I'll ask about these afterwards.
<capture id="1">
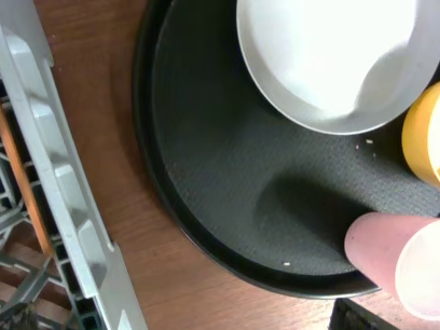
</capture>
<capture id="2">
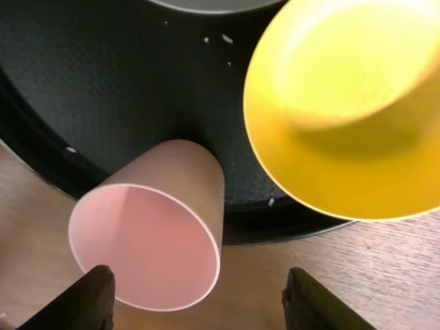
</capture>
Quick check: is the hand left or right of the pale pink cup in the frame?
Right.
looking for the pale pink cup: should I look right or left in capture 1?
Right.
